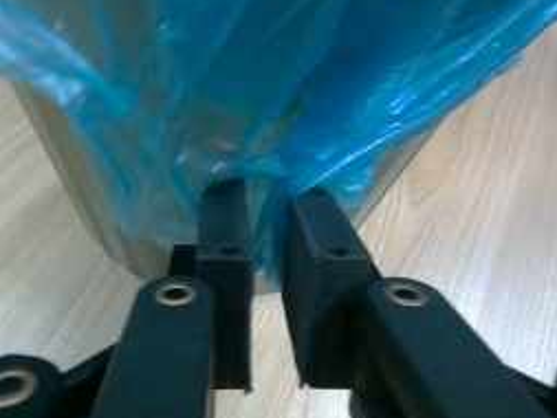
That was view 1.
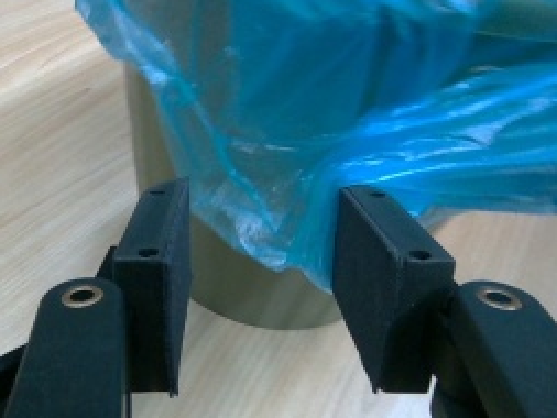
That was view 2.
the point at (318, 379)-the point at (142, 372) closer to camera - the point at (142, 372)
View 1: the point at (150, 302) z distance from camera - 2.7 in
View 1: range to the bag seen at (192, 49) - 3.5 in
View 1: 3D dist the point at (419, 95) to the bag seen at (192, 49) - 1.7 in
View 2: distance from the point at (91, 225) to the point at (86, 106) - 4.5 in
